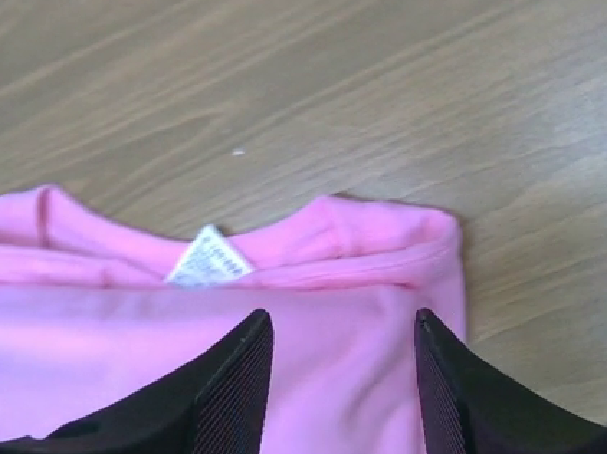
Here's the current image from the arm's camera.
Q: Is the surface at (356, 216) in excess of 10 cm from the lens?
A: yes
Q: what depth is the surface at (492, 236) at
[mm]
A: 209 mm
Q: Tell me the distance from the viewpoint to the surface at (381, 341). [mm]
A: 193 mm
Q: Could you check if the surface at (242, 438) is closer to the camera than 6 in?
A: yes
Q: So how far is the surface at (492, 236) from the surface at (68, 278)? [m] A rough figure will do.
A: 0.19 m
